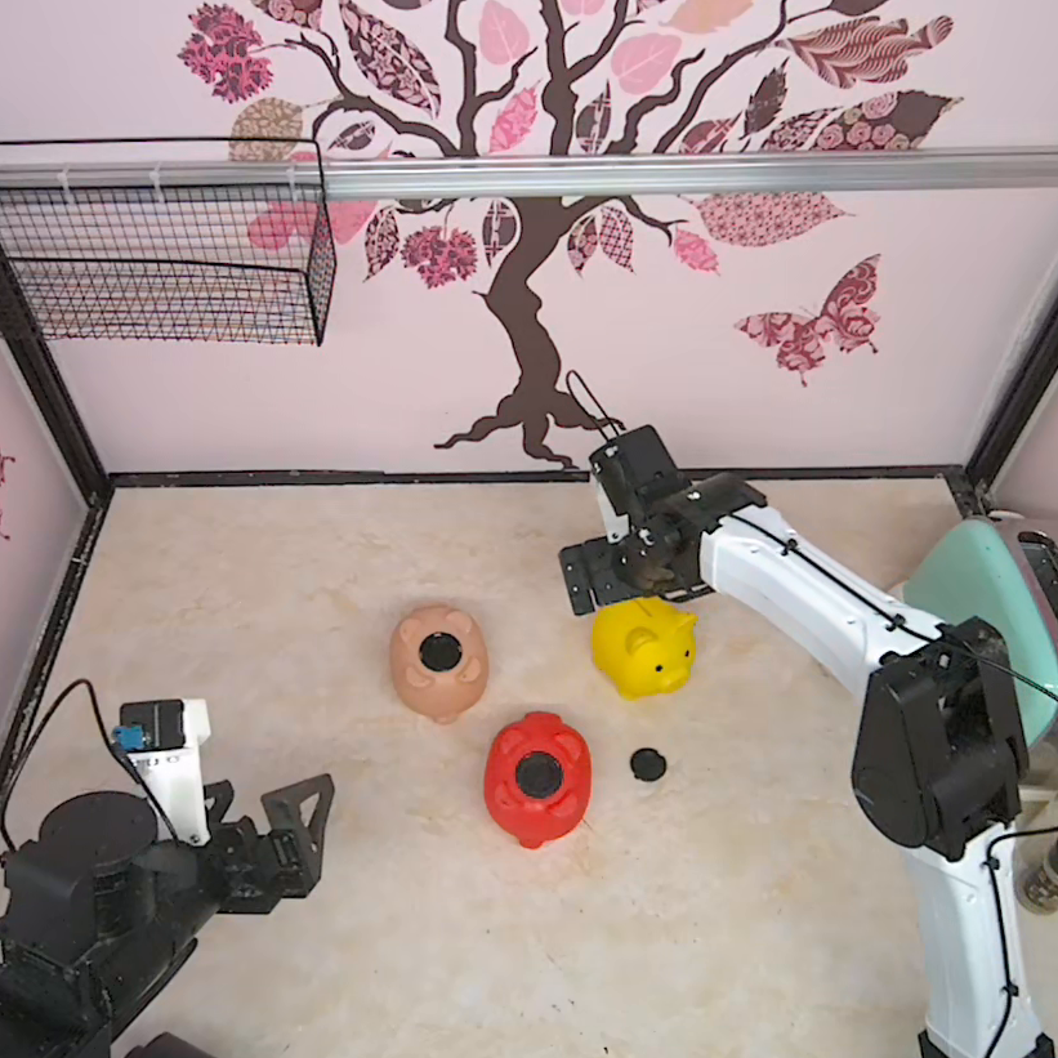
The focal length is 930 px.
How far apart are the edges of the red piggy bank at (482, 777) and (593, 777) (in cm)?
10.4
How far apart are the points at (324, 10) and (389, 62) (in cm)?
7.1
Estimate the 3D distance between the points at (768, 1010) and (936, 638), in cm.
42.7
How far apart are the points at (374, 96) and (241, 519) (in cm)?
53.4
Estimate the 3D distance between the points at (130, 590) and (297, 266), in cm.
49.2
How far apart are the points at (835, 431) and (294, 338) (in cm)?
72.9
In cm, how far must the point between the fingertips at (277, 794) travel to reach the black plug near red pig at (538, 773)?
27.0
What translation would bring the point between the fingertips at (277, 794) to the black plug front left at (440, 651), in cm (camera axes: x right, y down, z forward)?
9.9, -7.9, 26.8
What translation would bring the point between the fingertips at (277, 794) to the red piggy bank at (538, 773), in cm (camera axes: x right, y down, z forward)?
19.6, 2.6, 18.3
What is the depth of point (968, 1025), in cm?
63.9
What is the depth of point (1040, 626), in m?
0.86
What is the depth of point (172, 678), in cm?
104.6
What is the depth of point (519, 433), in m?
1.23
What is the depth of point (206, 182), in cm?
91.8
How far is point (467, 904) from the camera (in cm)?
88.4
